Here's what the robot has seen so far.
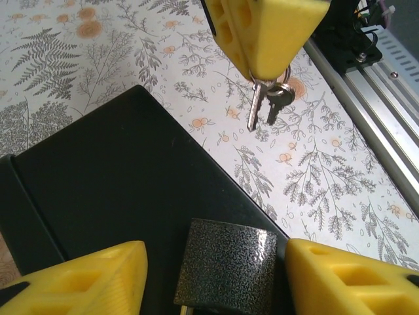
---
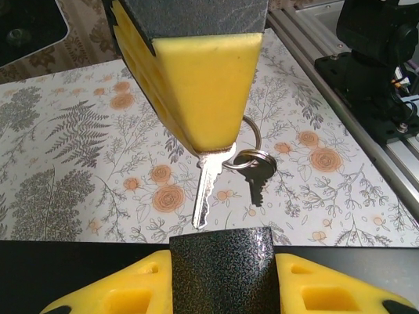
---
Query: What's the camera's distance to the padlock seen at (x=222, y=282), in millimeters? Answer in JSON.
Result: {"result_mm": 83}
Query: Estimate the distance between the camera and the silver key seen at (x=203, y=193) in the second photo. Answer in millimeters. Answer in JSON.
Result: {"result_mm": 100}
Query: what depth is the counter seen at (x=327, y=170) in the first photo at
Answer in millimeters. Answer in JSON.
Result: {"result_mm": 298}
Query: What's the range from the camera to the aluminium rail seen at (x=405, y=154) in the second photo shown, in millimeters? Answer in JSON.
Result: {"result_mm": 375}
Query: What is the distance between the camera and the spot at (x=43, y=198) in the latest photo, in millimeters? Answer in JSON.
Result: {"result_mm": 395}
